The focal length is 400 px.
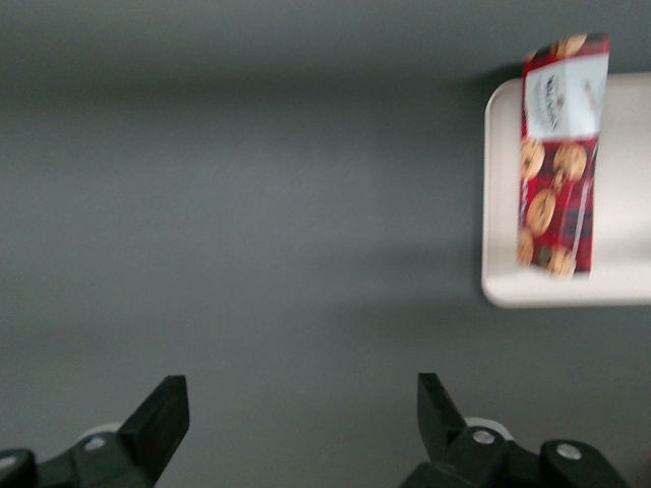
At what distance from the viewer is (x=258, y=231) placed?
0.498 metres

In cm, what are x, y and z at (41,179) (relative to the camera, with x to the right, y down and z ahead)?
(-36.3, -8.8, 49.6)

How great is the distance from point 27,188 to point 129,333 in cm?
22.4

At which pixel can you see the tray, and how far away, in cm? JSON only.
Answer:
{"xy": [631, 194], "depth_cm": 47.7}

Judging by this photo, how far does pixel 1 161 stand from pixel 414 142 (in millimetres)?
515

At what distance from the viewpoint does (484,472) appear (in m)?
0.088

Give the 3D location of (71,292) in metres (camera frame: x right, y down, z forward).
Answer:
(-0.337, 0.056, 0.515)

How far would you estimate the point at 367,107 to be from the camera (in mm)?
473

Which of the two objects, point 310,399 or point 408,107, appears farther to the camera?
point 310,399

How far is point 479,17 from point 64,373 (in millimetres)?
696

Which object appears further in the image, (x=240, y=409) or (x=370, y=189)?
(x=240, y=409)

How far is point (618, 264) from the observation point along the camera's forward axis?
1.599 ft

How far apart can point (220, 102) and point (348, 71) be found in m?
0.159

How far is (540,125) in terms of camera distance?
16.96 inches

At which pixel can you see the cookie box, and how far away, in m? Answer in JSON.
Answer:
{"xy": [556, 154], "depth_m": 0.419}

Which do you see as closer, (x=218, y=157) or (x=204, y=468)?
(x=218, y=157)

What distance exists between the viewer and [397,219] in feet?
1.610

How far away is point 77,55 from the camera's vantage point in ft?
1.555

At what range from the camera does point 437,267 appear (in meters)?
0.497
